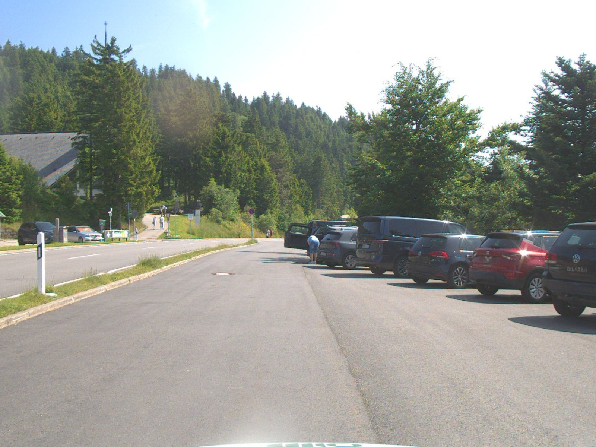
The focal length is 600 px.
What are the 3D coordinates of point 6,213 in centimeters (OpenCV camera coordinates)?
(-2970, -98, 6052)

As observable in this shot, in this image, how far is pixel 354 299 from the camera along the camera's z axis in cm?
1265

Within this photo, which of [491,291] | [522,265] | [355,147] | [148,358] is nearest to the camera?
[148,358]

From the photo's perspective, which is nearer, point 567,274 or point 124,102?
point 567,274

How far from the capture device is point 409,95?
1168 inches

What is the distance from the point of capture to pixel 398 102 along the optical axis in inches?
1172

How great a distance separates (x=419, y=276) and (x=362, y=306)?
5.68 metres

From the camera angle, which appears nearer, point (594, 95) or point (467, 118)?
point (594, 95)

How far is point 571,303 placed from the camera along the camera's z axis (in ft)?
37.2

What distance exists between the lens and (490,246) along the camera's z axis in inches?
551

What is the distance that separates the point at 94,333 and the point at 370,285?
29.7 ft

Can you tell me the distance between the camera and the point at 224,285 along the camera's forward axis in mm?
15316

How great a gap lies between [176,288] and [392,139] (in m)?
19.9

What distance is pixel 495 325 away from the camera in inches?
378

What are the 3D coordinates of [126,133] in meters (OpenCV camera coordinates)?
(-19.63, -9.85, 68.19)

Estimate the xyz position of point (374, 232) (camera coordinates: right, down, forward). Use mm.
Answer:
(2472, 269, 19441)

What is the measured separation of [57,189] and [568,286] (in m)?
71.3

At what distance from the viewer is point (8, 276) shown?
16.2 m

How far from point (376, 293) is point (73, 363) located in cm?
849

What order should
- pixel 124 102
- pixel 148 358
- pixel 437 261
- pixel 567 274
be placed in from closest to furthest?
pixel 148 358 → pixel 567 274 → pixel 437 261 → pixel 124 102

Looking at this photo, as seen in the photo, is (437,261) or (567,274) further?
(437,261)

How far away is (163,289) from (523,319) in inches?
307

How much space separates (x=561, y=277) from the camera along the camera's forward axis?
10758mm
